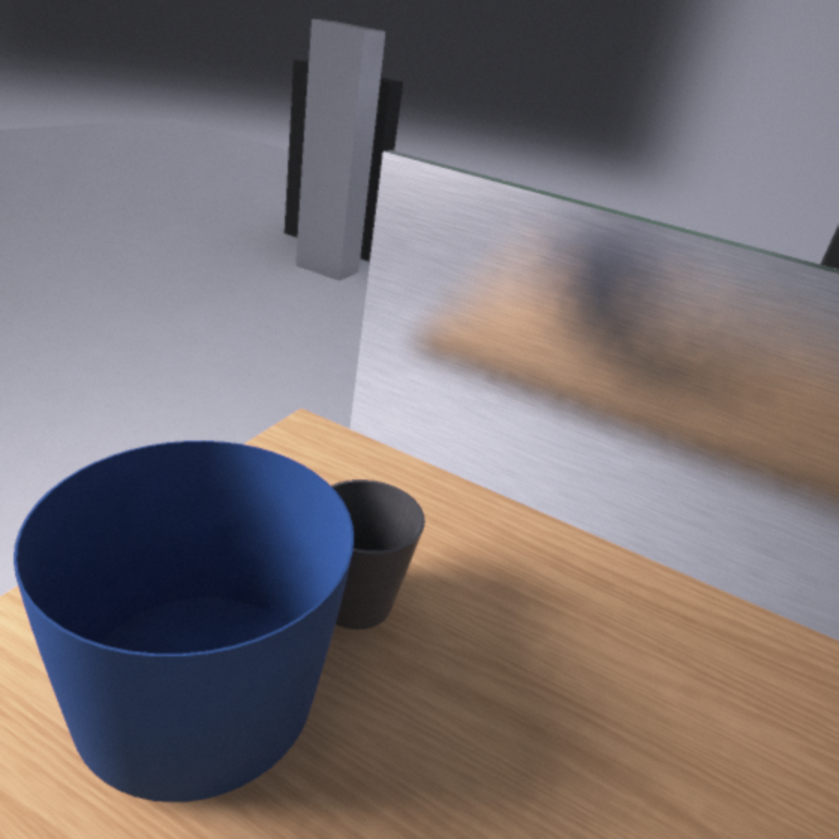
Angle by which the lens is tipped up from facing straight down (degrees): 60
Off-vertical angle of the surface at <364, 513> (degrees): 9
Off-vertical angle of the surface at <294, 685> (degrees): 6
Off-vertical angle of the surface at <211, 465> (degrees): 4
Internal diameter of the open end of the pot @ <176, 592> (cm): 18.9
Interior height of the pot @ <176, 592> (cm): 14.1
